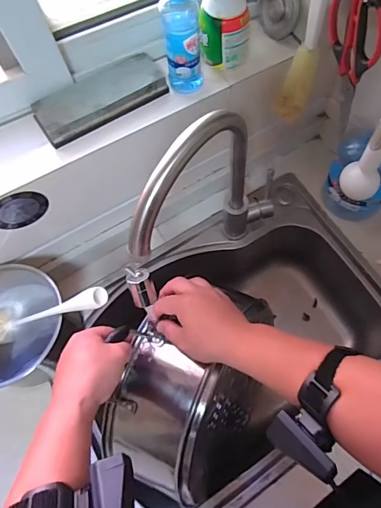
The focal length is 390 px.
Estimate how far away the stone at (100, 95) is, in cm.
55.9
